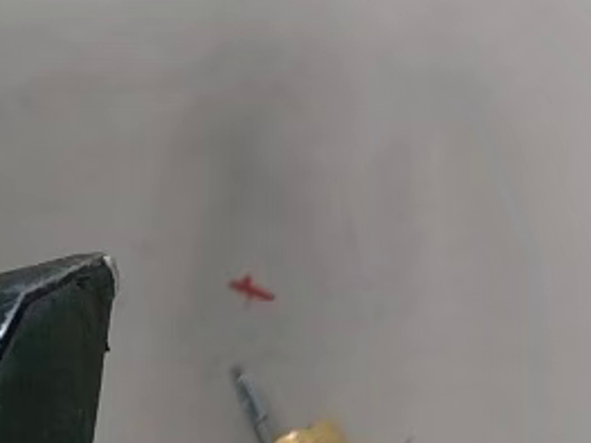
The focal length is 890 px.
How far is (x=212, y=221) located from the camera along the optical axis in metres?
0.299

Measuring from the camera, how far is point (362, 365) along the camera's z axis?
262 mm

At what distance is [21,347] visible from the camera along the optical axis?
7.3 cm

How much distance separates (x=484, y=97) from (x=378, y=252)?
91 mm

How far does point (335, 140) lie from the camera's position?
0.324 m

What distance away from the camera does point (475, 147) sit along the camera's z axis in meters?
0.325

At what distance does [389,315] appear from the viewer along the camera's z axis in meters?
0.274

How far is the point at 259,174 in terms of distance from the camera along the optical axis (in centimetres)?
31.3

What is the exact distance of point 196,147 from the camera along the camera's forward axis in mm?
322

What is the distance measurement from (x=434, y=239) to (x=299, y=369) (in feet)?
0.221

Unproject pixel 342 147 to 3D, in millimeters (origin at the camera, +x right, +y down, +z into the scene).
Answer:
(18, -27, 323)

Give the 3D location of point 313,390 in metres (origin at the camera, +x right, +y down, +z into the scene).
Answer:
(0.006, 0.049, 0.257)

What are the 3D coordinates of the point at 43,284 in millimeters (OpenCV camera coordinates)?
(-23, 6, 83)

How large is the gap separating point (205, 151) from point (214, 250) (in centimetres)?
4.5

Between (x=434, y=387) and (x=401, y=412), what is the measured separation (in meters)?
0.013

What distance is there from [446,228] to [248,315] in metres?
0.074

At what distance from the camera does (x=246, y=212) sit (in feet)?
0.990
